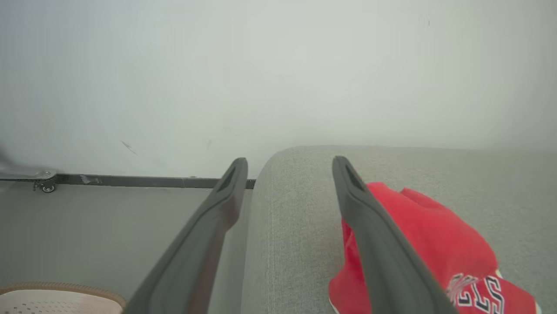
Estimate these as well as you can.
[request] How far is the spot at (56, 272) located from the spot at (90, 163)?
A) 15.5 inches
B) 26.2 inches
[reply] A)
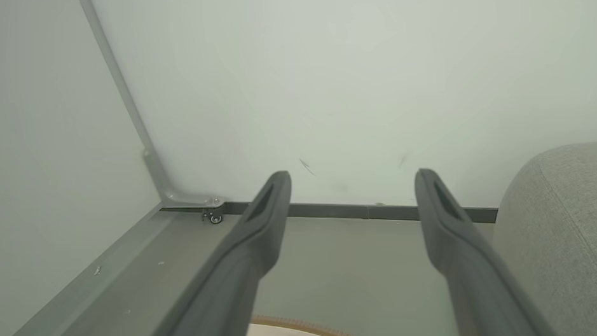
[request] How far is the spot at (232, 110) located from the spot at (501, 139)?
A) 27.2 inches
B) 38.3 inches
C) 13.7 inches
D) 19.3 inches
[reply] A)
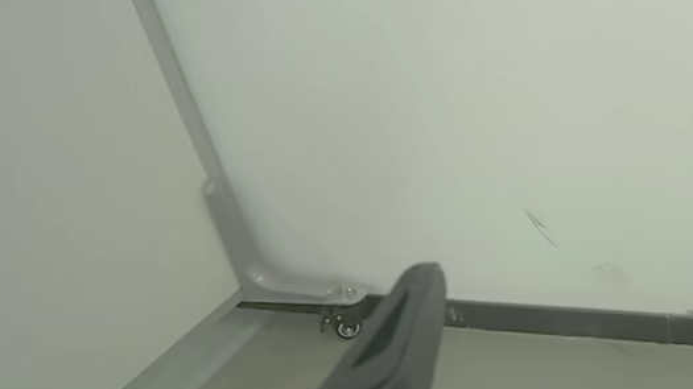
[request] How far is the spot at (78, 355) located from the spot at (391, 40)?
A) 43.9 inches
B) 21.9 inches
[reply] B)
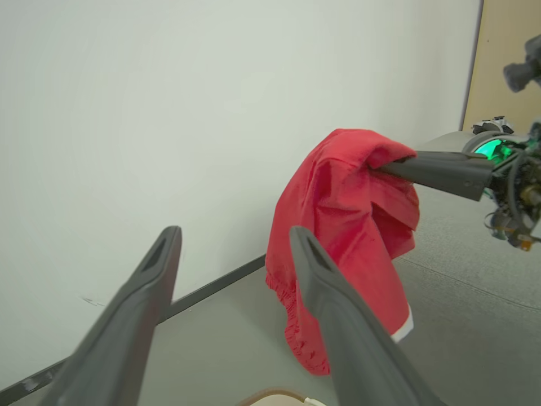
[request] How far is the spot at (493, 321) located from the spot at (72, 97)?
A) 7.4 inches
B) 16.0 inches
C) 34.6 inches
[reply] C)
